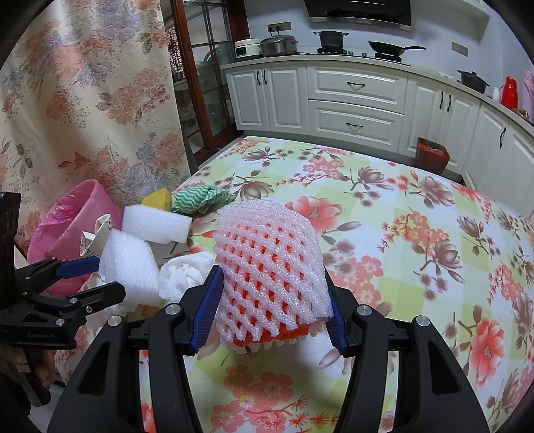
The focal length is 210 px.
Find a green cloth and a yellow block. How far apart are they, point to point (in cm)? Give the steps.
Green cloth: pixel (192, 200), depth: about 27.1 cm
Yellow block: pixel (160, 199), depth: about 28.1 cm
Difference across the image: about 5.8 cm
Depth difference = 28.1 - 27.1 = 1.0 cm
Total distance = sqrt(difference across the image^2 + depth difference^2) = sqrt(5.8^2 + 1.0^2) = 5.9 cm
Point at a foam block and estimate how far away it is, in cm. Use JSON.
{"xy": [153, 224], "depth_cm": 21.4}
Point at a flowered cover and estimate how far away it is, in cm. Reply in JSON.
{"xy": [414, 242], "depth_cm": 20.4}
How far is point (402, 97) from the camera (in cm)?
98.8
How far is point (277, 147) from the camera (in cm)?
41.0
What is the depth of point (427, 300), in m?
0.15
